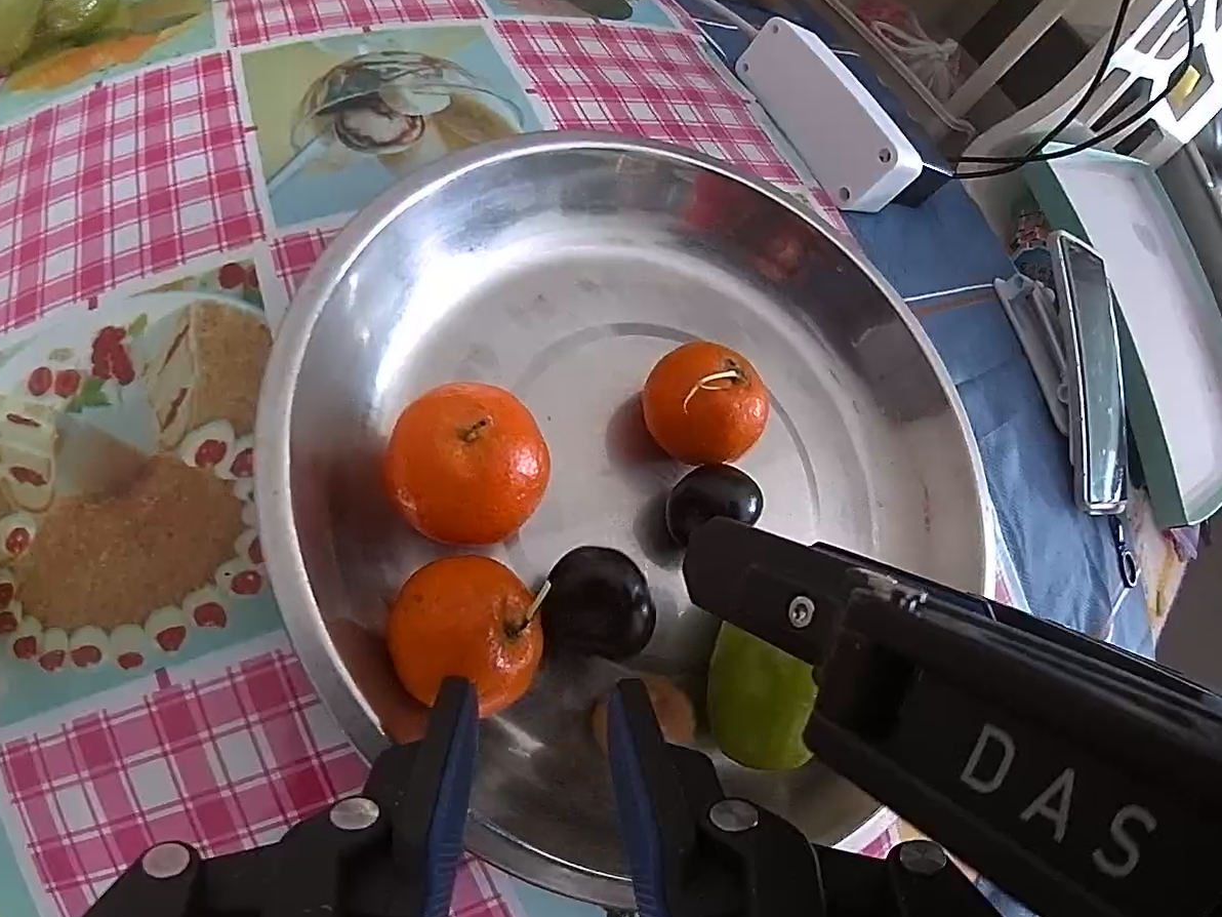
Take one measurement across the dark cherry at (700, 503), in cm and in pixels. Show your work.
Real size ≈ 2.7 cm
Opposite edges: (664, 515), (757, 485)
Size in pixels = √((757 - 664)² + (515 - 485)²) = 98 px
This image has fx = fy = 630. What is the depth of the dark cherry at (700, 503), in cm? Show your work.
Distance = focal length × real size / size in pixels = 630 × 2.7 / 98 = 17.4 cm
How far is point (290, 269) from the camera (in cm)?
17.1
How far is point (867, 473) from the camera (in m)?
0.208
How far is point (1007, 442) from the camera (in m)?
0.247
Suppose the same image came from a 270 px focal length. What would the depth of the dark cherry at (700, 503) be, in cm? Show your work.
Distance = focal length × real size / size in pixels = 270 × 2.7 / 98 = 7.4 cm
